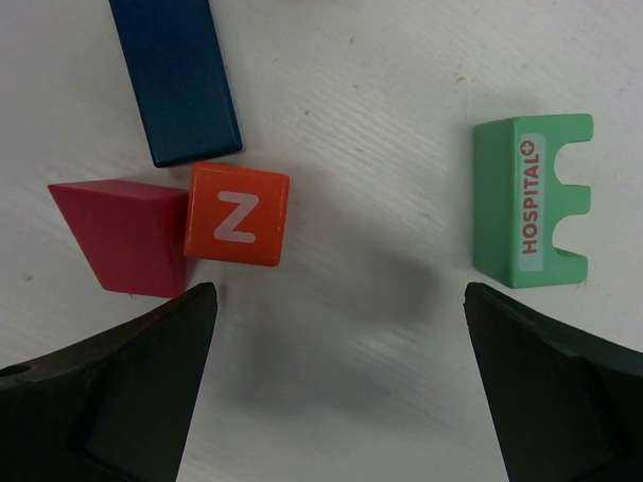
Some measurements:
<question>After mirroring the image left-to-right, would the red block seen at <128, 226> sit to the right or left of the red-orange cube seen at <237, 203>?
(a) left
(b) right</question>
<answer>b</answer>
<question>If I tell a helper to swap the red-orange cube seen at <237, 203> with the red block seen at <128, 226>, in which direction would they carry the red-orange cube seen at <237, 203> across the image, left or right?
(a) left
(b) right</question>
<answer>a</answer>
